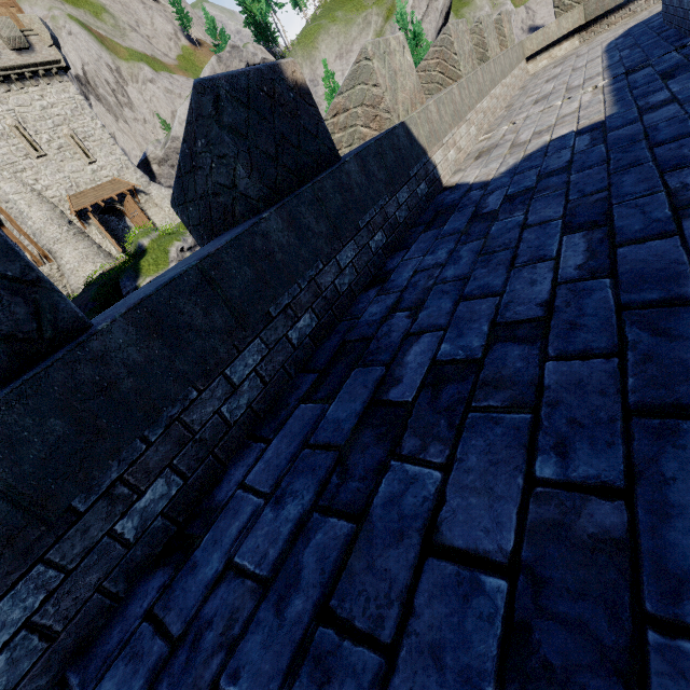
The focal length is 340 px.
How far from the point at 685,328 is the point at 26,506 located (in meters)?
2.78

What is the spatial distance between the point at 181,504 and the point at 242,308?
121 cm

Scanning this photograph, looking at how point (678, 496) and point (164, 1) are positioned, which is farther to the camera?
point (164, 1)

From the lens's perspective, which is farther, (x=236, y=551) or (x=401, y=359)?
(x=401, y=359)

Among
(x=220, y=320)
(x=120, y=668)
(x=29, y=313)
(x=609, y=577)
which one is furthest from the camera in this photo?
(x=220, y=320)

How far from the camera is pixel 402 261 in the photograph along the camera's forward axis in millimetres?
3430

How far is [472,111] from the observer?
6.57 m

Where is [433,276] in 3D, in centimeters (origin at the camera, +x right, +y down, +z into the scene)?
(74, -57, 287)

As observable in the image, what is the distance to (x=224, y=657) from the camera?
1.23 meters

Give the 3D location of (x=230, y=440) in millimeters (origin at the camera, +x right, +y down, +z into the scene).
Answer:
(-722, 600, 2170)

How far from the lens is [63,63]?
2745cm

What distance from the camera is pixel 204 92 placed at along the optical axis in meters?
2.54

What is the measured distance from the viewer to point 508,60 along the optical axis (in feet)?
30.6

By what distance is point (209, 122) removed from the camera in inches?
104

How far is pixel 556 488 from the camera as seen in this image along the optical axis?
3.76ft

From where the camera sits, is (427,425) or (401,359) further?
(401,359)

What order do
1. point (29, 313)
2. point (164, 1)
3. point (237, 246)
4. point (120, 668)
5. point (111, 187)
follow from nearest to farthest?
point (120, 668)
point (29, 313)
point (237, 246)
point (111, 187)
point (164, 1)

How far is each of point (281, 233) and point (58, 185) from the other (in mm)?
34773

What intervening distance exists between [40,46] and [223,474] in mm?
40753

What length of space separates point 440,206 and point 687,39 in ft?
16.1

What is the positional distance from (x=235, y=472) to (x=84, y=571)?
0.76 m

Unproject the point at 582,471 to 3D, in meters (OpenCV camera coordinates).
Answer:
(0.78, 0.42, 1.13)

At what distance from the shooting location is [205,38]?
61.2 metres
